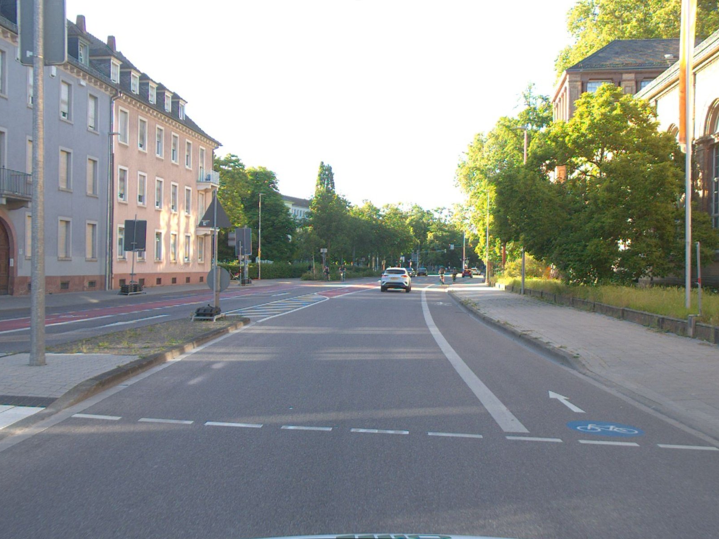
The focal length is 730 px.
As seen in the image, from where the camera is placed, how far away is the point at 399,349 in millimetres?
13788

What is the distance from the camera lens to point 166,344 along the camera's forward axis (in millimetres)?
12040

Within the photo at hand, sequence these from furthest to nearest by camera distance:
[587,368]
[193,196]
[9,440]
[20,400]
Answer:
[193,196] > [587,368] > [20,400] > [9,440]

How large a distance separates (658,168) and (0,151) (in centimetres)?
2695

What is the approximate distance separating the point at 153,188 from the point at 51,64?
40.6 m

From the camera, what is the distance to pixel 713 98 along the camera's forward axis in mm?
29077

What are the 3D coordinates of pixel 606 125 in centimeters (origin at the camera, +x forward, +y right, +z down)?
(2845, 969, -538)

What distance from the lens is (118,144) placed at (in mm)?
43398

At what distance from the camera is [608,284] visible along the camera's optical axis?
86.4 feet

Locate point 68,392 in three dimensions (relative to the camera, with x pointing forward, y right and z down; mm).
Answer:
(7745, -3111, 1255)

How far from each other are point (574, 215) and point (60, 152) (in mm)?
25196

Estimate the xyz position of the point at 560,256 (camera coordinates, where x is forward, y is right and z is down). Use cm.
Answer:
(2911, 804, -51)

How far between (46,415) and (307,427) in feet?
8.24

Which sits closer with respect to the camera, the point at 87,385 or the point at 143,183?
the point at 87,385

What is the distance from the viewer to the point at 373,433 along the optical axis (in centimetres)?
669

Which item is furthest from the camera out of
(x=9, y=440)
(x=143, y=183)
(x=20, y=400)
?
(x=143, y=183)

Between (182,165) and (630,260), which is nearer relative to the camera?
(630,260)

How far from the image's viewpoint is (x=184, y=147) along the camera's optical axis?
54.2 meters

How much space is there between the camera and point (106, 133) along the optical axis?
137ft

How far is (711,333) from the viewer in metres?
14.7

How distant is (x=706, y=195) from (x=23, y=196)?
3003cm

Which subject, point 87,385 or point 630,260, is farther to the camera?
point 630,260

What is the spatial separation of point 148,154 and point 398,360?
129 feet
